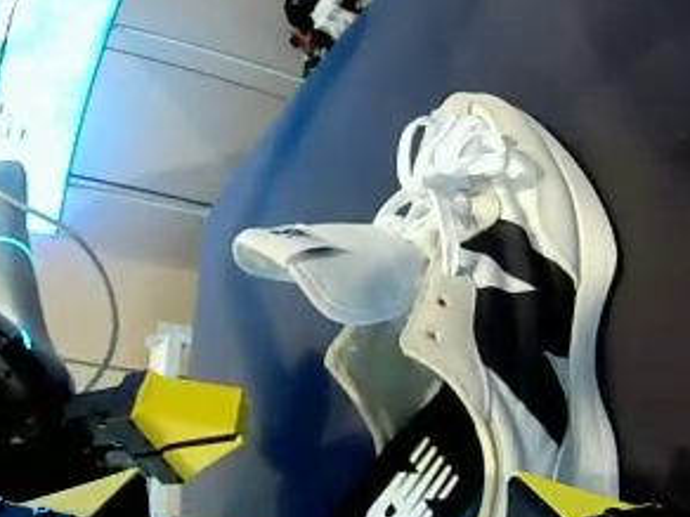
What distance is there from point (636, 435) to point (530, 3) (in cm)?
29.5

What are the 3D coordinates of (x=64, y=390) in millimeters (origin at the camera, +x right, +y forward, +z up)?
(-130, 200, -60)

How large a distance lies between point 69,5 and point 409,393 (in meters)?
1.95

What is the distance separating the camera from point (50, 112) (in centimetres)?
157.3

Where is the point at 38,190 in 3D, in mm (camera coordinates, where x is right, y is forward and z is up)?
(-1139, 1611, 275)

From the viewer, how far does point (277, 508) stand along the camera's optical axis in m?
0.50

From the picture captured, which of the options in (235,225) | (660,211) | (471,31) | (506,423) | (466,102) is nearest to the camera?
(506,423)

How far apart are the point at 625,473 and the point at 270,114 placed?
267.8 cm

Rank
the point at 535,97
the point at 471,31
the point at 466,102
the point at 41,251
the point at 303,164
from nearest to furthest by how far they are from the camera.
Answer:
1. the point at 466,102
2. the point at 535,97
3. the point at 471,31
4. the point at 303,164
5. the point at 41,251

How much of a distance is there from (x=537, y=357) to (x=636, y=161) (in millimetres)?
120

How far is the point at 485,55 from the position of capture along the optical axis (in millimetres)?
353

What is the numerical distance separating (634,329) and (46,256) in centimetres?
228.5

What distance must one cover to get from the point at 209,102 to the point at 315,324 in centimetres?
227.5

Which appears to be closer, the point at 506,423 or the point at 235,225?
the point at 506,423

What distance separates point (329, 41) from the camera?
2606 millimetres

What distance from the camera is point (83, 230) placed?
2060 millimetres

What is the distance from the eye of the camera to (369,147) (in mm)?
487

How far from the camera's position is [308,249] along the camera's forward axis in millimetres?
199

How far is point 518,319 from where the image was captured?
20.1 centimetres

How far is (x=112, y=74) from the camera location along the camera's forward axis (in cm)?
226.8

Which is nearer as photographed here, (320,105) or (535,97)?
(535,97)

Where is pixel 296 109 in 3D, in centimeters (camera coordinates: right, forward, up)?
(-7.0, 71.4, 22.1)

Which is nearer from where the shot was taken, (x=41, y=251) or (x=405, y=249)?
(x=405, y=249)
